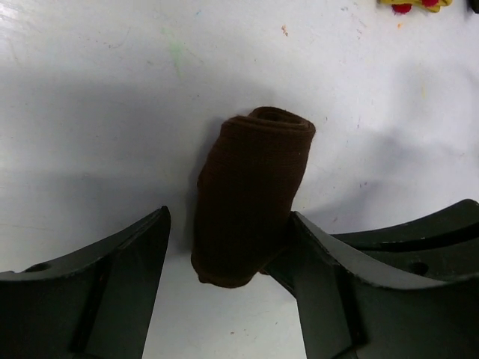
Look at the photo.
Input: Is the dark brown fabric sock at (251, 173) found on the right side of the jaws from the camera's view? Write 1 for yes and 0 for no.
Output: 1
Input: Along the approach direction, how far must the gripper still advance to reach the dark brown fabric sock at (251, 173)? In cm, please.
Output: 0.6 cm ahead.
